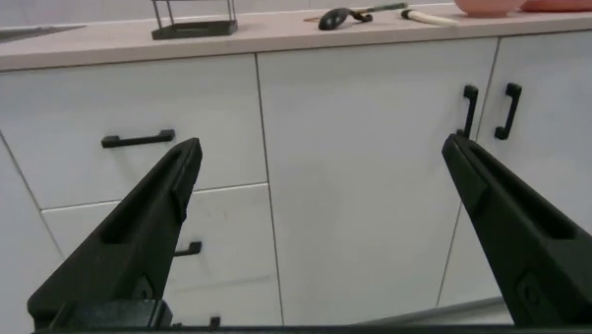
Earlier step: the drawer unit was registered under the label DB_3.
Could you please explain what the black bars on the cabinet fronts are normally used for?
They are handles, normally used for pulling the drawers and doors open.

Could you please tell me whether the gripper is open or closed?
The gripper is open, with its two fingers spread wide apart.

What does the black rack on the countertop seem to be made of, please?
Metal, possibly painted black

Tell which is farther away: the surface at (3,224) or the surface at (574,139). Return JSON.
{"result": "surface at (574,139)"}

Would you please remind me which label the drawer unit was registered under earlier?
The drawer unit was registered under the label DB_3.

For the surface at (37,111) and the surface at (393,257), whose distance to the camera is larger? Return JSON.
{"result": "surface at (393,257)"}

